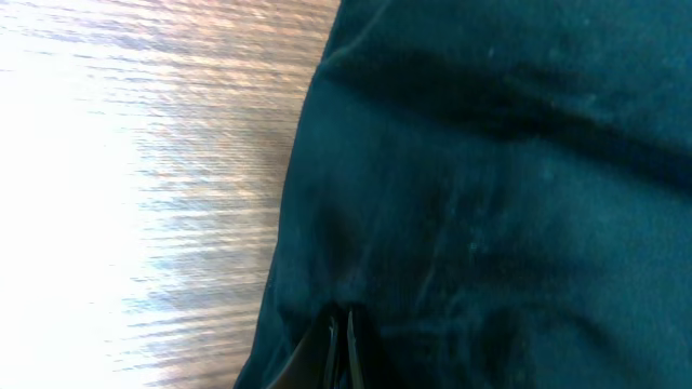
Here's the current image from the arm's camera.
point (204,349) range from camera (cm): 9.4
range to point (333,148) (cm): 10.4
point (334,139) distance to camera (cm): 10.5
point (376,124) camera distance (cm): 10.9
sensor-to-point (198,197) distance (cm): 9.5
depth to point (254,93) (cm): 10.0
